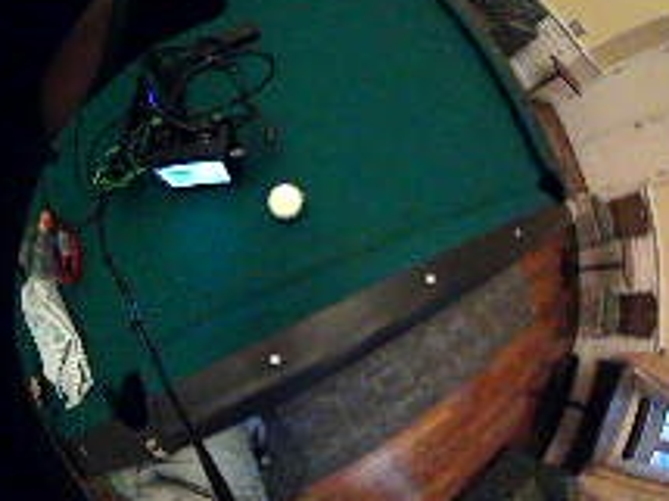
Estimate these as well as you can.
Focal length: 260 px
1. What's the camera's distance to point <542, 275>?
154.9 cm.
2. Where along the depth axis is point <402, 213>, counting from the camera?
45.8 cm.
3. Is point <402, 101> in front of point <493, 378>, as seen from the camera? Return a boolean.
True
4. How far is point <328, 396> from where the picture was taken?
112.8 cm.
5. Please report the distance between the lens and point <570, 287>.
166.6 cm.
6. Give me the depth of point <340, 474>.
103.4 cm.
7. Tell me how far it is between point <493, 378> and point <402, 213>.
151.2 cm.
